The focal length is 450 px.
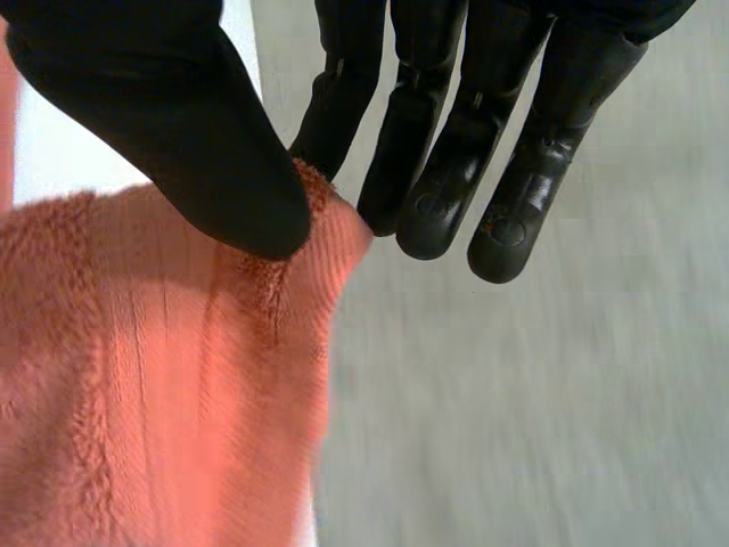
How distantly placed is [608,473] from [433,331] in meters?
0.257

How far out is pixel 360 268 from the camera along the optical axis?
0.644 meters

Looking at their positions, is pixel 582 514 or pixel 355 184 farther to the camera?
pixel 355 184

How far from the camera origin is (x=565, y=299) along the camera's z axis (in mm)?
557

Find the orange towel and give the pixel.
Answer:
(161, 389)

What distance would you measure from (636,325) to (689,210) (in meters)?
0.155

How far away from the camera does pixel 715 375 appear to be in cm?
49.8

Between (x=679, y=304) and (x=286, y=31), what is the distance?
2.342 feet

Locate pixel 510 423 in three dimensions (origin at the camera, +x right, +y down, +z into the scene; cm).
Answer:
(18.4, 18.8, 54.7)

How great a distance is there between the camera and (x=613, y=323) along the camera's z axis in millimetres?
537

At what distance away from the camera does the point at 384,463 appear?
580 mm

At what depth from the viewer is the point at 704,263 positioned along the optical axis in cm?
52.2

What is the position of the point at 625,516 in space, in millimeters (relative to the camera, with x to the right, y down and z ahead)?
(296, 276, 496)

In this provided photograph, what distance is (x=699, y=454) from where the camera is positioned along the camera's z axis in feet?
1.601

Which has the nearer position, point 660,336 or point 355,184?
point 660,336

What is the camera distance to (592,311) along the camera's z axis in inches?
21.49

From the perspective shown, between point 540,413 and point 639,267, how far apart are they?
0.702ft

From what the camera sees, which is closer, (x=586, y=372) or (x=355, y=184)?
(x=586, y=372)
